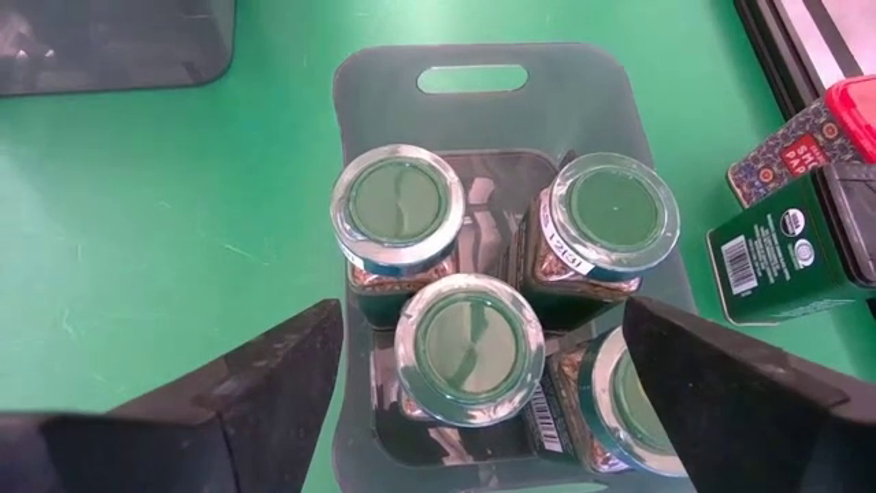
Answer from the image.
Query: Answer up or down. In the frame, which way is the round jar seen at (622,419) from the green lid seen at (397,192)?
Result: Down
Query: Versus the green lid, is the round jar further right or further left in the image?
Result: Right
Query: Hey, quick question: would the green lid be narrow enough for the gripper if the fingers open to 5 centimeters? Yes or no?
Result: Yes
